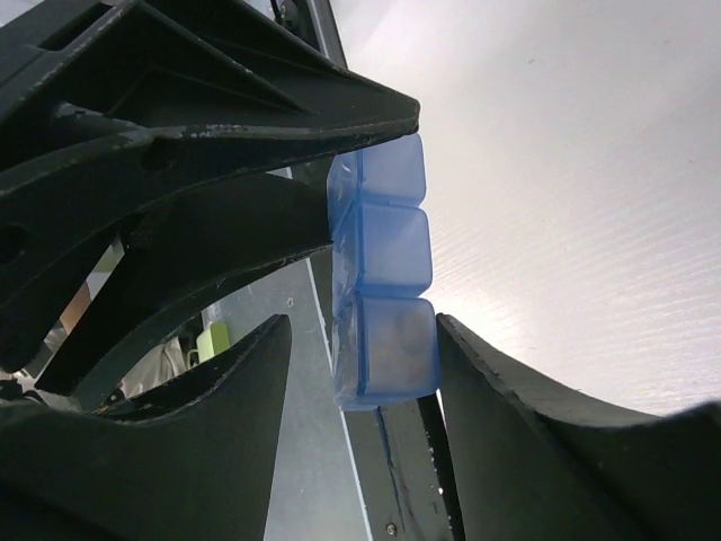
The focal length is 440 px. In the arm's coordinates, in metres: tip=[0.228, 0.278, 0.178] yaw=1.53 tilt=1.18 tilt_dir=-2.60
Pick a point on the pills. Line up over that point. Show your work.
Pills: at (389, 338)
Where the gripper would land: (596, 300)
Error right in the picture ≈ 0.024 m (as if seen from straight overhead; perspective puts the point's pixel left of the landing spot)
Error up in the picture ≈ -0.001 m
Picture right, in the arm's axes = (cos(yaw), sin(yaw)) = (cos(1.53), sin(1.53)) = (0.041, 0.999)
Picture up, in the arm's axes = (-sin(yaw), cos(yaw)) = (-0.999, 0.041)
Move = error right × picture right + error up × picture up = 0.024 × (0.041, 0.999) + (-0.001) × (-0.999, 0.041) = (0.002, 0.024) m
Goal = tip + move = (0.228, 0.278) + (0.002, 0.024) = (0.230, 0.302) m
Distance to move = √(0.002² + 0.024²) = 0.024 m
Lined up before the move (within 0.02 m)? 0.024 ≥ 0.02, so no
